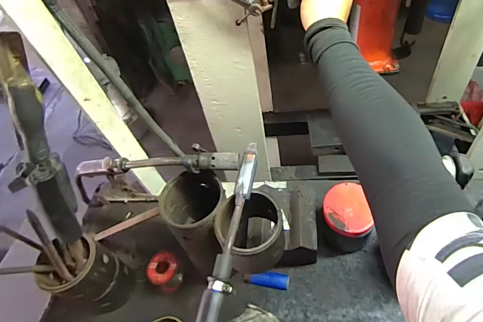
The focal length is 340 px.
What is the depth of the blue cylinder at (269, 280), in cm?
59.3
